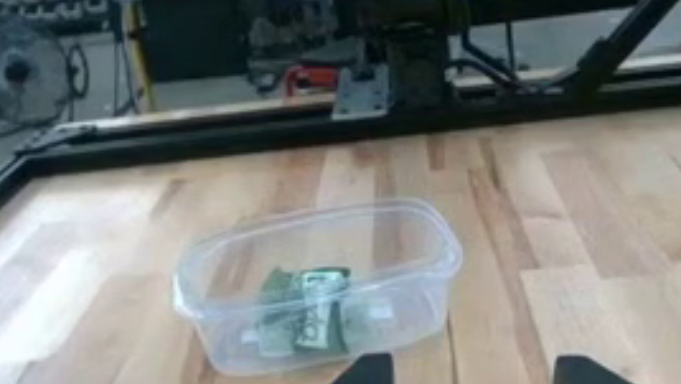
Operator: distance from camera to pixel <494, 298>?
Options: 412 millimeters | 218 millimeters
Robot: 412 millimeters
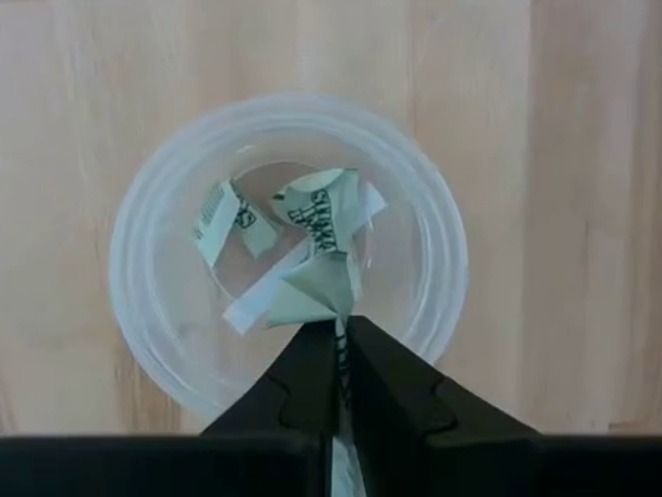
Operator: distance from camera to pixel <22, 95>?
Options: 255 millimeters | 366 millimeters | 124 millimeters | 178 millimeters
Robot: 178 millimeters
